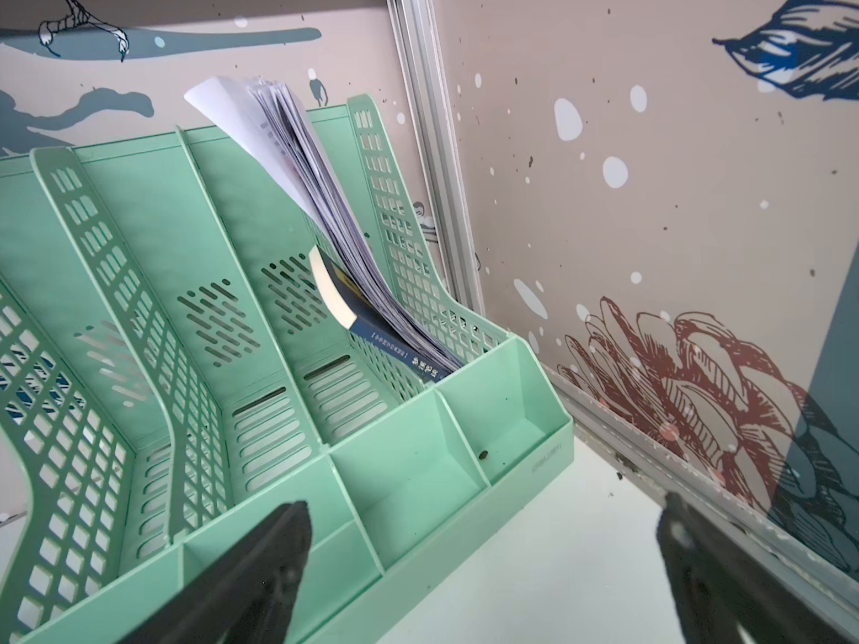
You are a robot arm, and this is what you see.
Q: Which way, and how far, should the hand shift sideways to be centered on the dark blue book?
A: Left: 6.4 centimeters.
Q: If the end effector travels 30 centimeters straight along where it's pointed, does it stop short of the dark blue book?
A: No.
